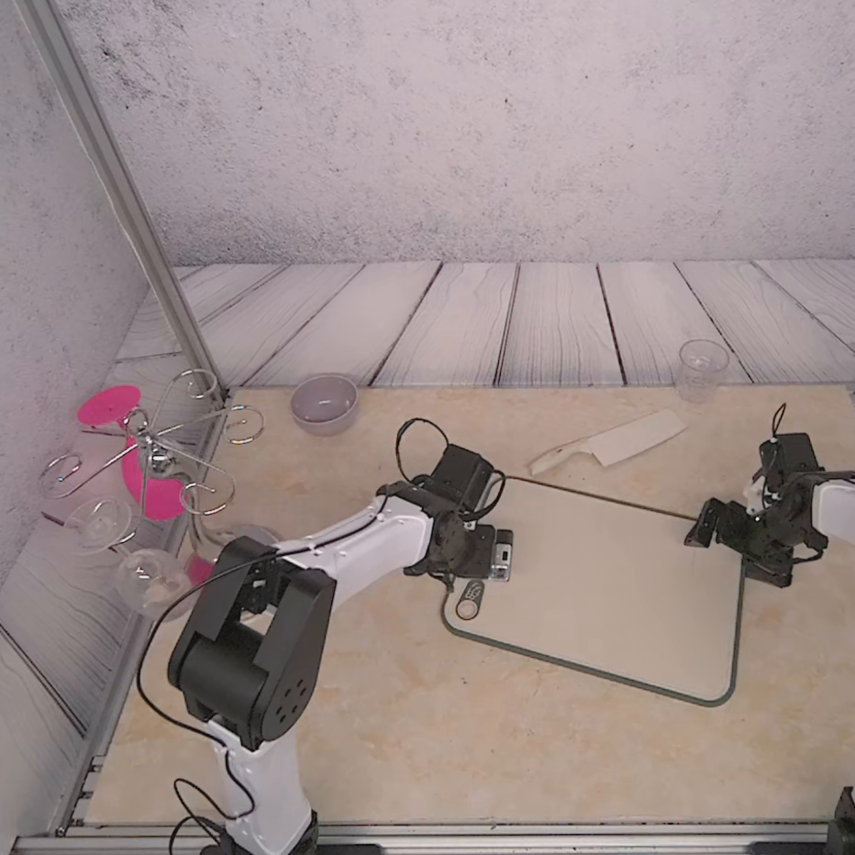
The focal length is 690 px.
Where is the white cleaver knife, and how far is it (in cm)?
(608, 448), 115.1 cm
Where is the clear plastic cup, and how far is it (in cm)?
(702, 360), 122.1 cm
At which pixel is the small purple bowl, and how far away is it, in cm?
(323, 404), 117.9 cm
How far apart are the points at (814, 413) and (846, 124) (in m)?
0.485
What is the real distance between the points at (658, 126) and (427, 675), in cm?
78.8
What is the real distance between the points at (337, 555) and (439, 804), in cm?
41.5
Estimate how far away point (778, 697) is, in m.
0.868
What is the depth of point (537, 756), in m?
0.836
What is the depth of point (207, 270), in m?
1.088
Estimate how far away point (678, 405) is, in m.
1.219
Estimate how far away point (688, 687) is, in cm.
88.0
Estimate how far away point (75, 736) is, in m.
0.884
